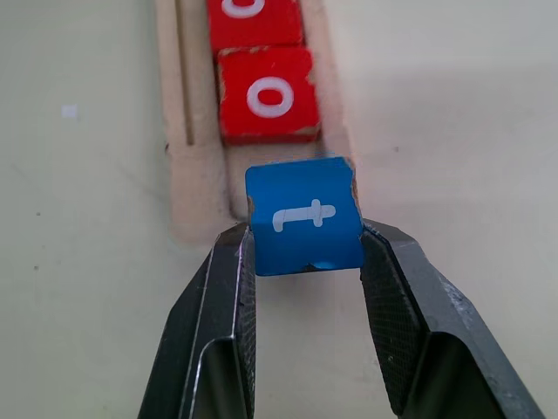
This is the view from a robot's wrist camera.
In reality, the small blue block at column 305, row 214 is 0.030 meters wide.
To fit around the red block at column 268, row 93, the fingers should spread 0.032 meters.
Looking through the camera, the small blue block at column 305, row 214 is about 0.095 meters away.
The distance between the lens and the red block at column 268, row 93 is 0.115 meters.
